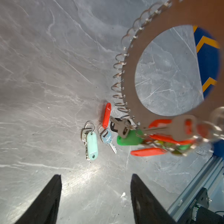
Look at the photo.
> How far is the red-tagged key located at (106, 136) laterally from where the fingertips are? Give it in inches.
right by 0.9 in
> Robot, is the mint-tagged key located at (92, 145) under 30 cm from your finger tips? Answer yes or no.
yes
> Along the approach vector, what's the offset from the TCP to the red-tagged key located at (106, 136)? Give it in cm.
13.9 cm
